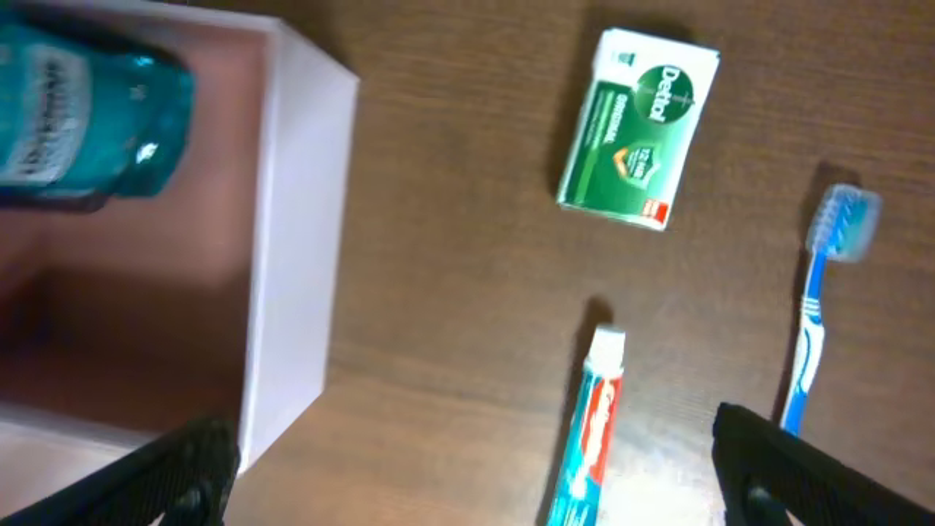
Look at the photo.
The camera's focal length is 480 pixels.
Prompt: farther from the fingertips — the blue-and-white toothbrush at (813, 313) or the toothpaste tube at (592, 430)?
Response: blue-and-white toothbrush

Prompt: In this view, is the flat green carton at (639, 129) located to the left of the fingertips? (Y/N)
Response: N

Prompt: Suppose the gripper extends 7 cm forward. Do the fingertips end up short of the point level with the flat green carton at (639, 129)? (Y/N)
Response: Y

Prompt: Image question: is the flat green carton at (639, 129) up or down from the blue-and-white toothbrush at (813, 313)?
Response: up

